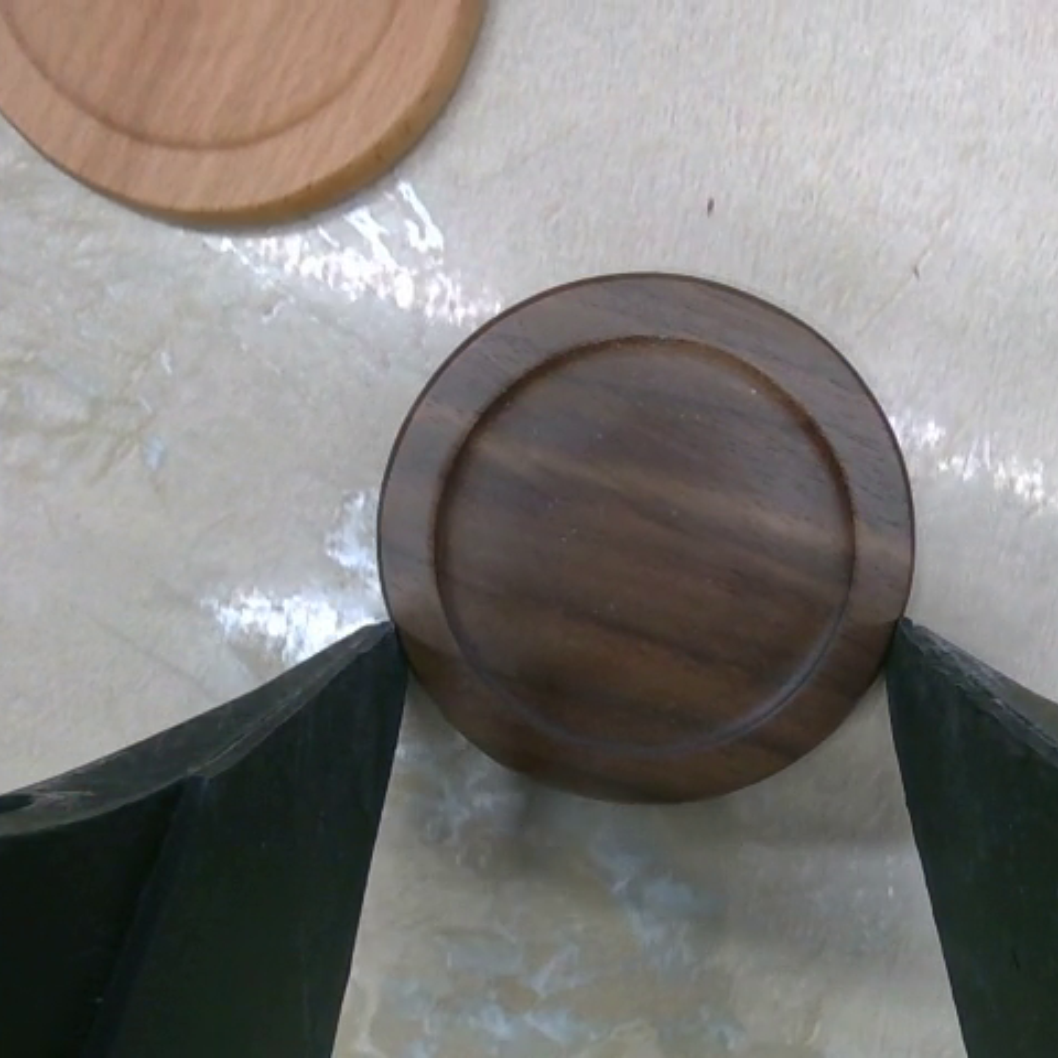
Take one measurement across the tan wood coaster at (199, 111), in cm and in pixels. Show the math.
Real span ≈ 7.1 cm
Opposite edges: (3, 111), (437, 111)
Apparent span = 437 − 3 = 434 px
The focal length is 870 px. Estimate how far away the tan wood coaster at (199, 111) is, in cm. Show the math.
Distance = focal length × real span ÷ apparent span = 870 × 7.1 ÷ 434 = 14.2 cm
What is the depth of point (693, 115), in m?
0.144
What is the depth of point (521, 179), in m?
0.146
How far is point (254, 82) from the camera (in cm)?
13.9
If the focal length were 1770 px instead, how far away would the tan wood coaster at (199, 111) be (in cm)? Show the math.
Distance = focal length × real span ÷ apparent span = 1770 × 7.1 ÷ 434 = 29.0 cm
